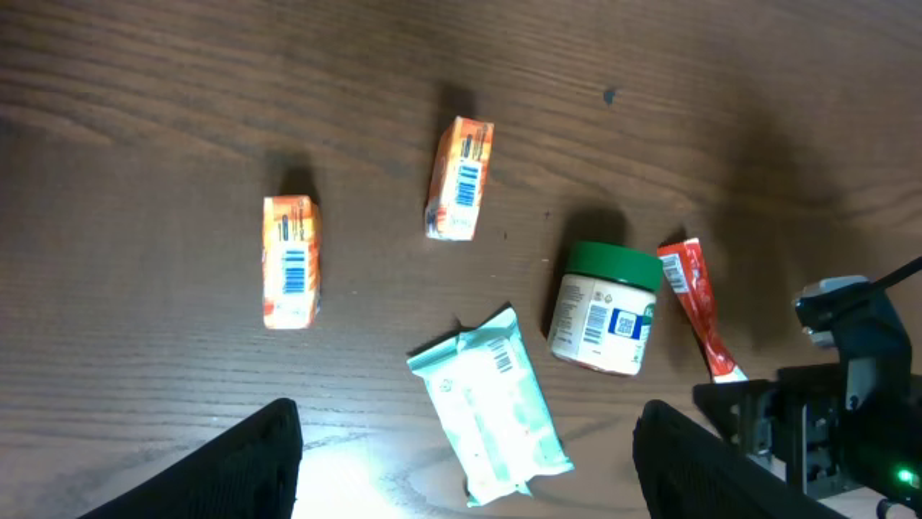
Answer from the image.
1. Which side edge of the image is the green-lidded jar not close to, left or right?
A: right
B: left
B
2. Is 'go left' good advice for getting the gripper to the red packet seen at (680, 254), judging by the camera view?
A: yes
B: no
B
